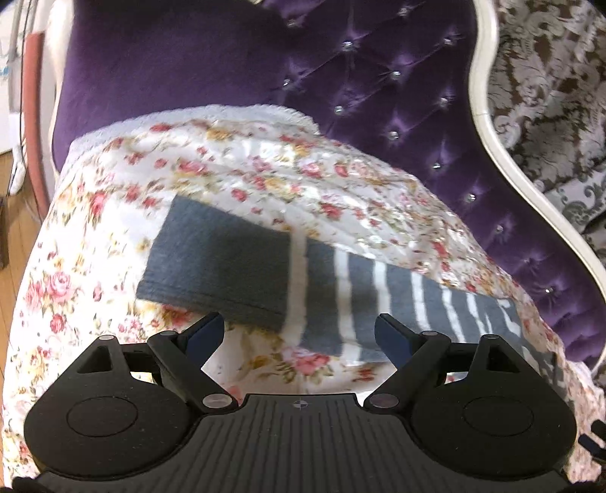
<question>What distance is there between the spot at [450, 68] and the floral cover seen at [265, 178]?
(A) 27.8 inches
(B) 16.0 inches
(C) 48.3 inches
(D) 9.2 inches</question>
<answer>B</answer>
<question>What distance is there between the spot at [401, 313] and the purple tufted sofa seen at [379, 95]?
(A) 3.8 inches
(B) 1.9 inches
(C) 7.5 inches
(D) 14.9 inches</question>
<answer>D</answer>
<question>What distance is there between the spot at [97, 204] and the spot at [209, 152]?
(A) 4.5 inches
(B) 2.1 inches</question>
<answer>A</answer>
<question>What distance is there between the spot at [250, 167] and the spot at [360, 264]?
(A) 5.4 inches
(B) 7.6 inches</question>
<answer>A</answer>
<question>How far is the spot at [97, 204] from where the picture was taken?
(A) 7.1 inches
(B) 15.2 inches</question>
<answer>A</answer>
